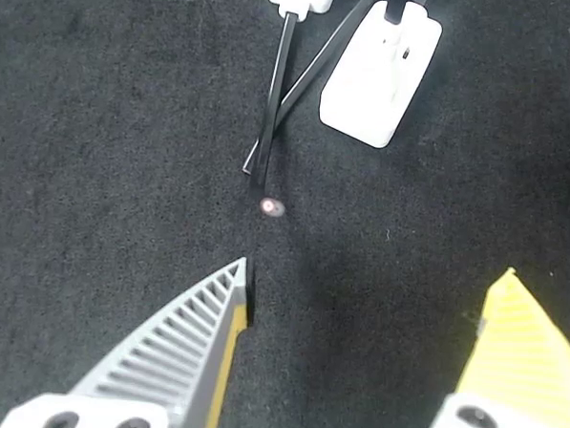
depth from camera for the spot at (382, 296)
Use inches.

6.3 in

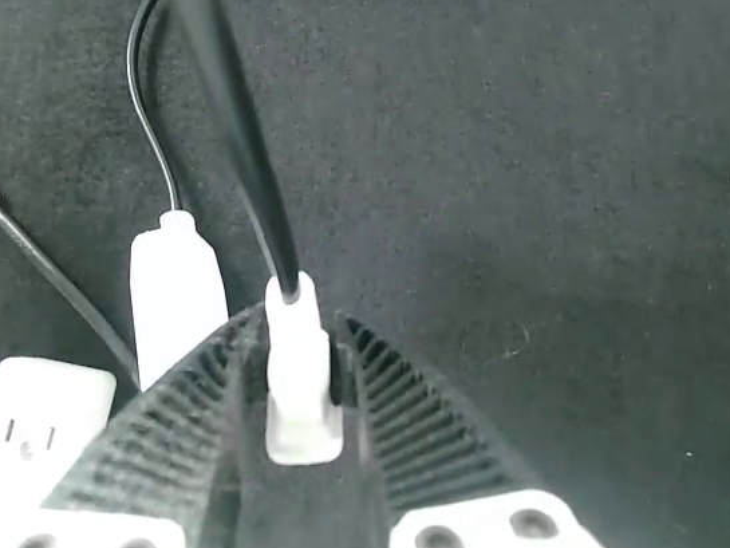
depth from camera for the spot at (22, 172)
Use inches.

7.9 in

